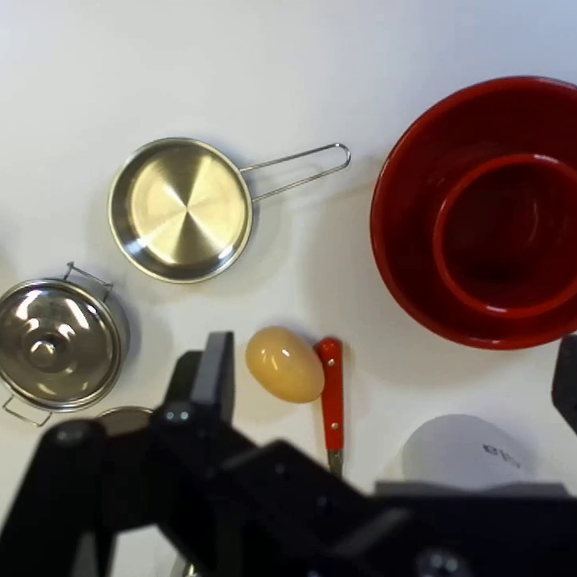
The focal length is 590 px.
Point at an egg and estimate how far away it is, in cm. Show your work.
Pixel: (286, 364)
Opposite edges: (254, 334), (318, 397)
Size in pixels = √((318 - 254)² + (397 - 334)²) = 90 px
Real size ≈ 6.3 cm
Distance from the camera = focal length × real size / size in pixels = 590 × 6.3 / 90 = 41.3 cm
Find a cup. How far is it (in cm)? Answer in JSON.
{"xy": [461, 451], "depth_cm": 39.4}
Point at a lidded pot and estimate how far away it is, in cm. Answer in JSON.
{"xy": [52, 344], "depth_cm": 41.5}
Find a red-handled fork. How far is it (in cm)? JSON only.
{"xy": [332, 393], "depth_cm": 43.5}
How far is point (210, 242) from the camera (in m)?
0.416
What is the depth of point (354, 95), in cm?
39.4
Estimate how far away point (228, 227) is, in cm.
41.3
